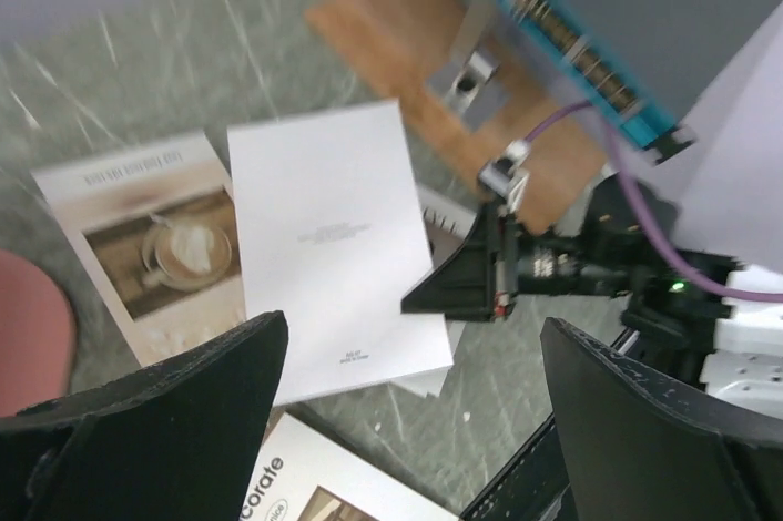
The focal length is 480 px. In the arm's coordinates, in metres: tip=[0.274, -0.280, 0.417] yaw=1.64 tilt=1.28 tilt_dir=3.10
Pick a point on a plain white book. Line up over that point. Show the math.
Plain white book: at (327, 207)
Going straight down, the gripper lands at: (294, 414)
Offset right in the picture ≈ 0.001 m
Offset up in the picture ≈ 0.182 m
Picture right, in the arm's axes = (cos(yaw), sin(yaw)) = (cos(1.64), sin(1.64)) = (-0.069, 0.998)
Picture up, in the arm's axes = (-sin(yaw), cos(yaw)) = (-0.998, -0.069)
Move = offset right × picture right + offset up × picture up = 0.001 × (-0.069, 0.998) + 0.182 × (-0.998, -0.069) = (-0.182, -0.012) m
New position = tip + move = (0.274, -0.280) + (-0.182, -0.012) = (0.092, -0.292) m
Length of the move = √((-0.182)² + (-0.012)²) = 0.182 m
Lined up already (within 0.02 m)? 0.182 ≥ 0.02, so no
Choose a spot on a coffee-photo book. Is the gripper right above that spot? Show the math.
Coffee-photo book: at (141, 204)
Going straight down, the gripper lands at: (294, 414)
Offset right in the picture ≈ -0.169 m
Offset up in the picture ≈ 0.183 m
Picture right, in the arm's axes = (cos(yaw), sin(yaw)) = (cos(1.64), sin(1.64)) = (-0.069, 0.998)
Picture up, in the arm's axes = (-sin(yaw), cos(yaw)) = (-0.998, -0.069)
Move = offset right × picture right + offset up × picture up = -0.169 × (-0.069, 0.998) + 0.183 × (-0.998, -0.069) = (-0.171, -0.181) m
New position = tip + move = (0.274, -0.280) + (-0.171, -0.181) = (0.103, -0.461) m
Length of the move = √((-0.171)² + (-0.181)²) = 0.249 m
Lined up (within 0.02 m)? 0.249 ≥ 0.02, so no
